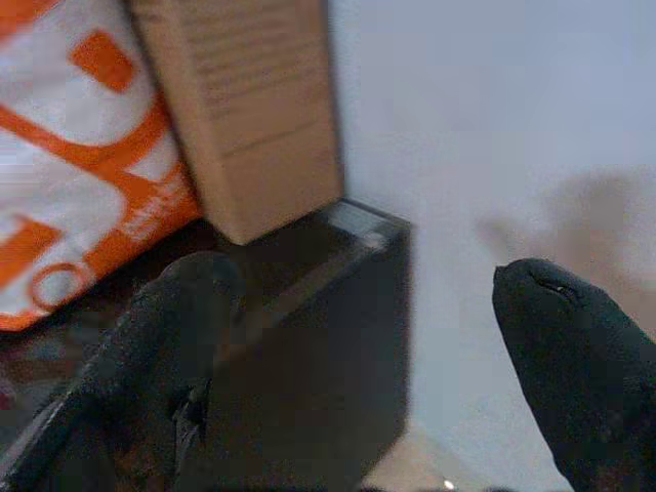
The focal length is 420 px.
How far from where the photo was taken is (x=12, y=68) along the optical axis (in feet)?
1.282

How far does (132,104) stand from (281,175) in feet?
0.639

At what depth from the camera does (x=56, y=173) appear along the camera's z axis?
0.443 metres

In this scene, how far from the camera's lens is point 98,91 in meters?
0.456

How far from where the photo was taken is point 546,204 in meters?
0.390

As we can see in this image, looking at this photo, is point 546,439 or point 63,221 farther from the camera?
point 63,221

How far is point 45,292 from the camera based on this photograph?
18.49 inches

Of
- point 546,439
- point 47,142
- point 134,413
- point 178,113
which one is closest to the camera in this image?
point 134,413

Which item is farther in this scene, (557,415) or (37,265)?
(37,265)

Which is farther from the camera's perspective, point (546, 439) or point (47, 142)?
point (47, 142)

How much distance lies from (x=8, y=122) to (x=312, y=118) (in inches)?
12.74

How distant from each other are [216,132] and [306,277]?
19.5 cm

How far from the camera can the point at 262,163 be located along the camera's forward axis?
524mm

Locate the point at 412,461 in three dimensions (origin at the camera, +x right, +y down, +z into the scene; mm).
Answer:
(164, 437, 845)

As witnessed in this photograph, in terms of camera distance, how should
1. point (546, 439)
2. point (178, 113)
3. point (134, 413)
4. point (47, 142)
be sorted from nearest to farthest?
point (134, 413)
point (546, 439)
point (47, 142)
point (178, 113)

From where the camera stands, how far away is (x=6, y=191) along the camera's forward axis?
16.41 inches

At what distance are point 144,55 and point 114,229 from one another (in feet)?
0.681

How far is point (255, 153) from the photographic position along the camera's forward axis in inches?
20.11

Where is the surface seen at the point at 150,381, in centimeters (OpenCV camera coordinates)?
(-2.8, 2.0, 6.3)

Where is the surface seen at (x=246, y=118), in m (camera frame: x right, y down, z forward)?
(-0.099, -0.150, 0.483)

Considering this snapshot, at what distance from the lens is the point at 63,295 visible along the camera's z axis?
0.485 m

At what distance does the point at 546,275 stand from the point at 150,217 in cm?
54.0
